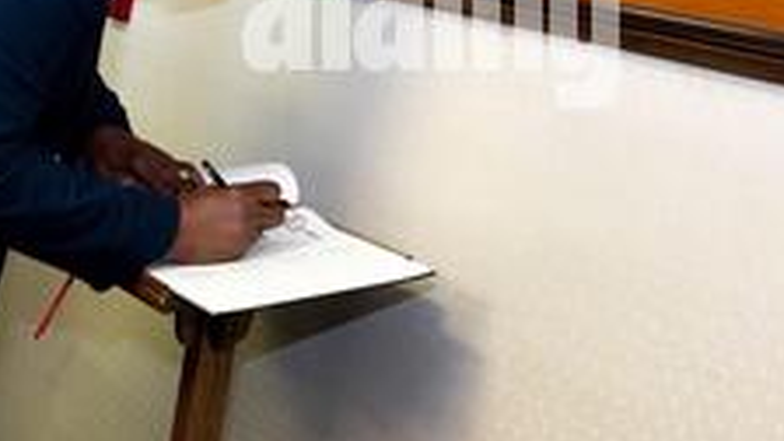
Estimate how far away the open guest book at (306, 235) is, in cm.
151.5
